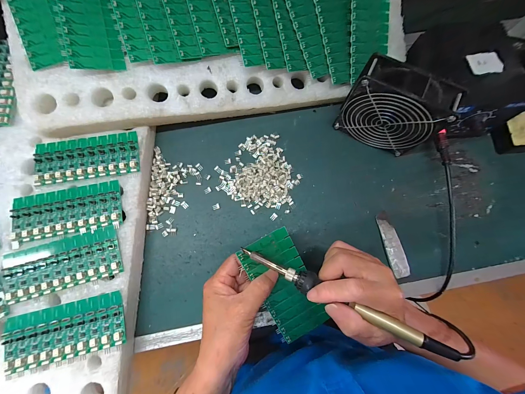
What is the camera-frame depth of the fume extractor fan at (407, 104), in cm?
32.5
